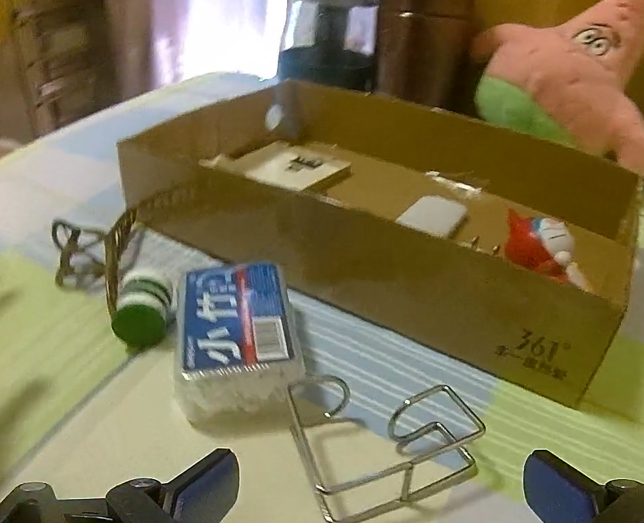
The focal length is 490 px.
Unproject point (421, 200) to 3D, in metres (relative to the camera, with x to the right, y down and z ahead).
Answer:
(0.076, -0.048, 0.384)

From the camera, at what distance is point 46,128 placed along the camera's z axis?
75.41 inches

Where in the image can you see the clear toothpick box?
(240, 335)

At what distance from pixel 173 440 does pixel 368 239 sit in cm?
13.1

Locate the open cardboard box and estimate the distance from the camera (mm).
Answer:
(449, 289), 230 mm

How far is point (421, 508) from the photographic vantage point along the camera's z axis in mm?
177

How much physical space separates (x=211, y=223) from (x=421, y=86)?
332 mm

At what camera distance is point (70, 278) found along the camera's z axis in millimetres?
306

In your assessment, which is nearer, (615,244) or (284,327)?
(284,327)

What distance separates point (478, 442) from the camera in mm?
205

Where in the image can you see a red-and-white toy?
(539, 251)

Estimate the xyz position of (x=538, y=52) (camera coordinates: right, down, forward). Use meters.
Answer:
(0.205, -0.215, 0.433)

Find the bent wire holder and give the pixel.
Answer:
[383,455]

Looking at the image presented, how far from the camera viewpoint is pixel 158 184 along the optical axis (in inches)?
12.75

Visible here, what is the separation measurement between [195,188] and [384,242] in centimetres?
13.1

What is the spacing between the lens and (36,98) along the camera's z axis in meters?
1.828

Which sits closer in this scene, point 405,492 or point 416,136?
point 405,492

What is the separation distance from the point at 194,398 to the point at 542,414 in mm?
163

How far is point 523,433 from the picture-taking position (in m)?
0.208

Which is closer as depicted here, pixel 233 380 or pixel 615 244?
pixel 233 380

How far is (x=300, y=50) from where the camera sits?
595mm
